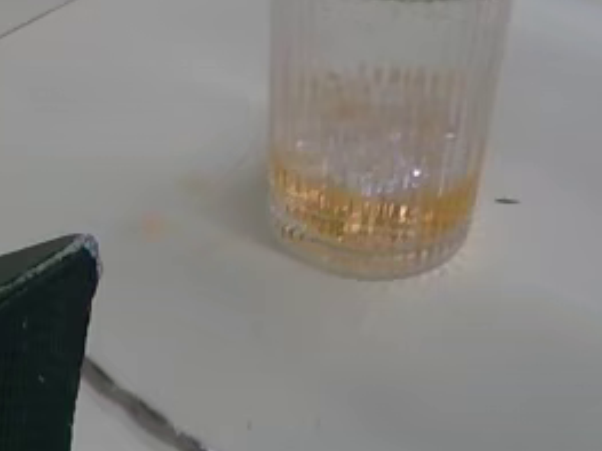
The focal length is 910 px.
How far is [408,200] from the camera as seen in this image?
0.260 metres

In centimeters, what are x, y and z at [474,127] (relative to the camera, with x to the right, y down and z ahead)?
(5.0, -2.9, 25.9)

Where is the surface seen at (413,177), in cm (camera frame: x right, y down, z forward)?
(3.2, -1.4, 25.5)

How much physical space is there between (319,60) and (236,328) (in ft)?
0.269

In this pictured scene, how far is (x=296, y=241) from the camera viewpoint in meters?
0.281

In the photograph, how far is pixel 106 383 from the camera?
0.812 ft

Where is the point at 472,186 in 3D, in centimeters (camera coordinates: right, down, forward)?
(5.3, -1.2, 27.9)

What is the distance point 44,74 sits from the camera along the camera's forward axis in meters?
0.369

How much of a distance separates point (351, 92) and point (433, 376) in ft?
0.270

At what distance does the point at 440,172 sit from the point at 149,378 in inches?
3.92

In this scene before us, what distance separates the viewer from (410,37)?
22.5 centimetres

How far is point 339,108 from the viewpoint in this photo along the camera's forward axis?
242 millimetres

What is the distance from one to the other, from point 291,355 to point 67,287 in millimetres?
171

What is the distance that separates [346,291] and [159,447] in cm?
7.8

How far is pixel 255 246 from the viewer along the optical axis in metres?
0.292

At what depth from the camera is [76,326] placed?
3.66 inches

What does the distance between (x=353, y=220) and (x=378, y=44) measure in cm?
5.9

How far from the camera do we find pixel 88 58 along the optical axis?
37.9cm
